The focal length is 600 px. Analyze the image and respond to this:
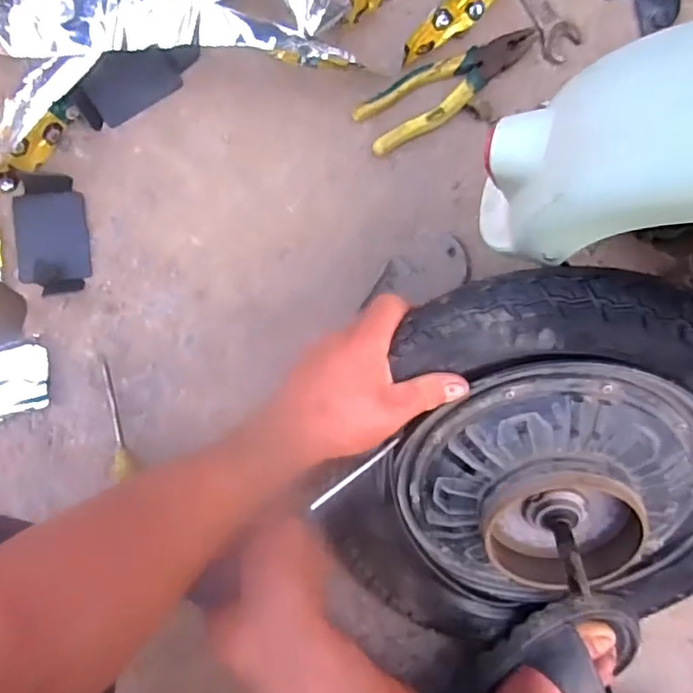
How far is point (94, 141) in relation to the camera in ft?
1.76

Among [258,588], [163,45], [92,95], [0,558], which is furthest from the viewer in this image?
[92,95]

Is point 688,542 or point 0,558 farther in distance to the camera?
point 688,542

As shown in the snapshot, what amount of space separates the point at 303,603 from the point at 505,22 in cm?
55.0

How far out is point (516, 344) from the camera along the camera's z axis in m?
0.42

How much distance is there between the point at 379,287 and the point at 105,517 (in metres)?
0.34

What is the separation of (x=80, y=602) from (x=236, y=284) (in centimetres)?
32.8

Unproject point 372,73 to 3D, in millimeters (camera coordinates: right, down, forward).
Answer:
(24, -259, 571)

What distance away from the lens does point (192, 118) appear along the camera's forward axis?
1.804ft

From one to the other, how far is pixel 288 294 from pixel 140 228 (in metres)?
0.15

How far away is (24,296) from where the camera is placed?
52.8cm

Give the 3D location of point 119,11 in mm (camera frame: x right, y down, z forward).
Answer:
(-180, -265, 470)

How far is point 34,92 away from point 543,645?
640 millimetres

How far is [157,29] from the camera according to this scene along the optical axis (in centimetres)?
47.7

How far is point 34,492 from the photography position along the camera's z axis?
0.55 metres

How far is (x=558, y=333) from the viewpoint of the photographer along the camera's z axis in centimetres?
41.5

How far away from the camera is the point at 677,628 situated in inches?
26.23

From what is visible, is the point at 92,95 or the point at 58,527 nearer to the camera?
the point at 58,527

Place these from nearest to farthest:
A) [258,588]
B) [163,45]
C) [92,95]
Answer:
[258,588] → [163,45] → [92,95]

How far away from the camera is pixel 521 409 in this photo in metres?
0.45

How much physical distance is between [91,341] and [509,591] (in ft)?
1.48

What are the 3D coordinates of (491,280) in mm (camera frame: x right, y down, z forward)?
(101, -46, 422)

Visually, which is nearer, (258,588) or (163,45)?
(258,588)
